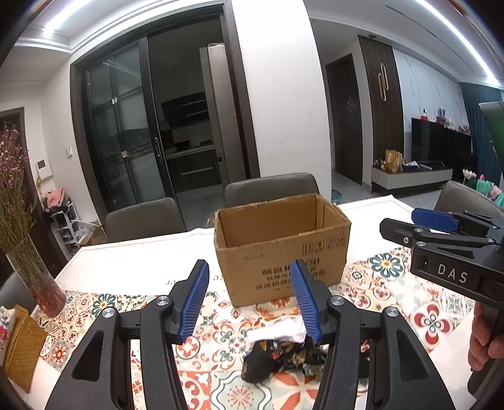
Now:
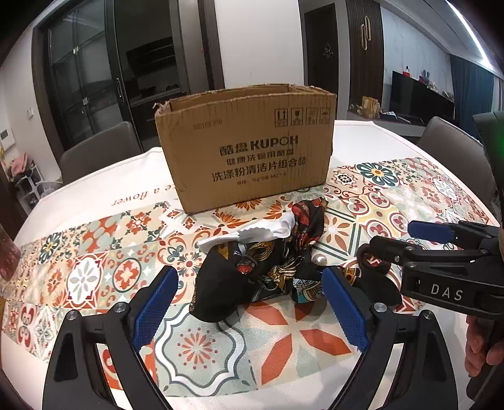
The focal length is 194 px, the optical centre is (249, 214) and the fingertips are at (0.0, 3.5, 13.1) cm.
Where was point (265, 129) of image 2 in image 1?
[295, 258]
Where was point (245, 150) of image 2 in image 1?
[280, 271]
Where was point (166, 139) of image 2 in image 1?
[224, 265]
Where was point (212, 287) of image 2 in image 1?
[256, 366]
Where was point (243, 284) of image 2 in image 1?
[274, 362]
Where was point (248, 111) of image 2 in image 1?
[284, 247]
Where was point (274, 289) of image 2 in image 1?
[292, 366]
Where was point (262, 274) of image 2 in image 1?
[286, 357]
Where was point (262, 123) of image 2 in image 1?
[293, 253]
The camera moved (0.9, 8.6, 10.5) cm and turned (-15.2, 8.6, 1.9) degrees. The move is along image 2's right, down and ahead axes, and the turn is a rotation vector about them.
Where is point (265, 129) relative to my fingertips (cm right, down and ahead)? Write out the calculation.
Same point in image 1: (295, 258)
Lens distortion: too large to triangulate
Estimated depth ≈ 21.4 cm
Right of the camera ≈ 1.9 cm
Down from the camera ≈ -10.0 cm
Offset = (right, down, depth) - fingertips = (1.9, -10.0, 21.4) - (0.0, 3.5, 13.1) = (1.9, -13.5, 8.3) cm
Would closing now pinch that exact spot? no
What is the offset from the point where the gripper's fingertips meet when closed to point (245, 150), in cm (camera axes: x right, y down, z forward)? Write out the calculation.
Same point in image 1: (280, 271)
Lens distortion: too large to triangulate
Estimated depth ≈ 22.7 cm
Right of the camera ≈ -0.6 cm
Down from the camera ≈ -7.8 cm
Offset = (right, down, depth) - fingertips = (-0.6, -7.8, 22.7) - (0.0, 3.5, 13.1) = (-0.6, -11.3, 9.6) cm
Would closing now pinch that exact spot? no
